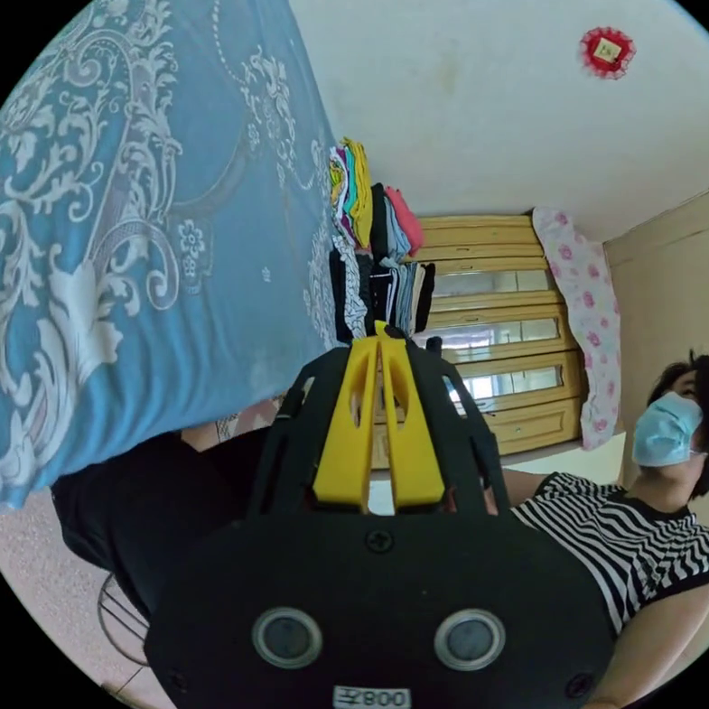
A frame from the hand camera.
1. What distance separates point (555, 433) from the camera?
It's 158.8 cm away.
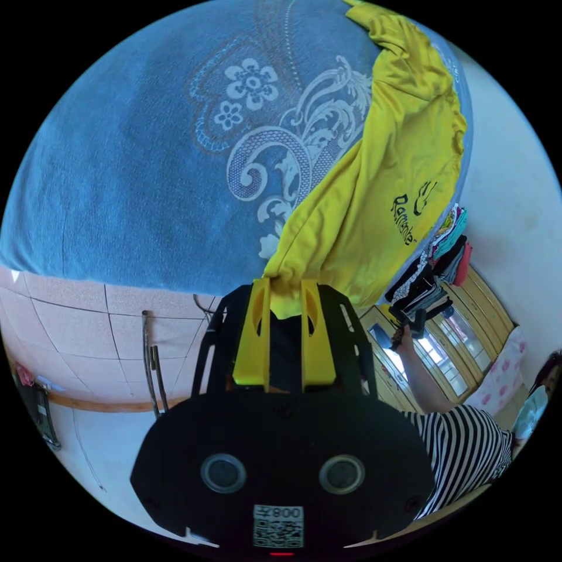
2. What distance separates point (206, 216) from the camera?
It's 12.7 cm away.
